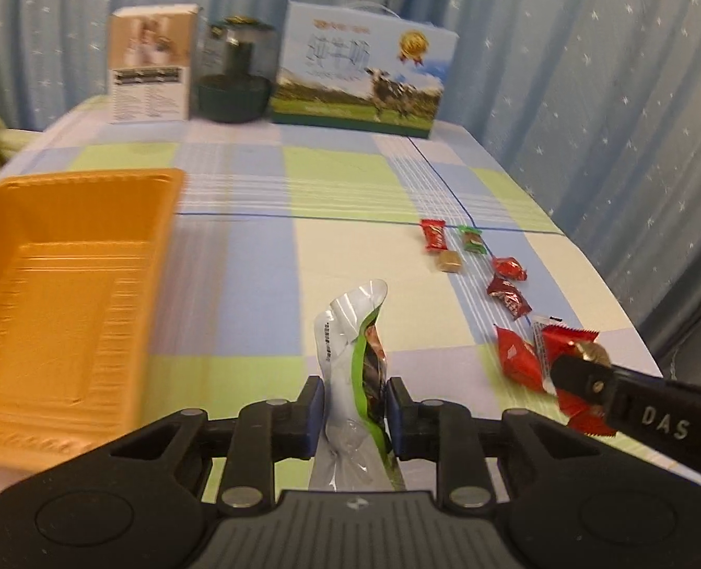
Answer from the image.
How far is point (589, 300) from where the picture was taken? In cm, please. 40.5 centimetres
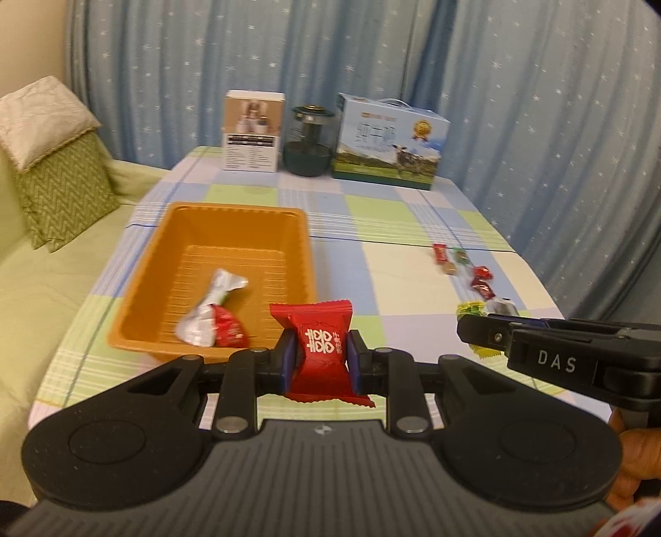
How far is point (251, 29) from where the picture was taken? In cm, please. 79.1 centimetres
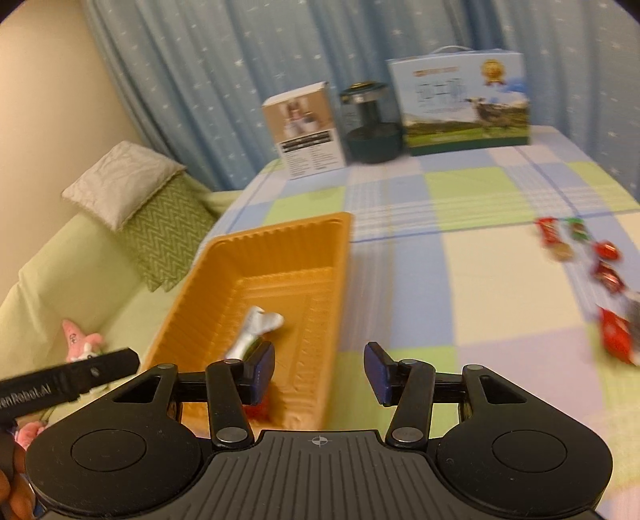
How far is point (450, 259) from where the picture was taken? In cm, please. 33.8 centimetres
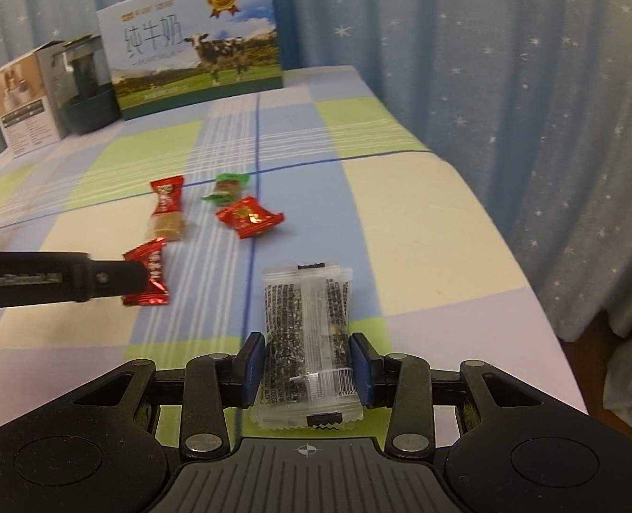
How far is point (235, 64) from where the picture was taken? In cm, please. 47.1 centimetres
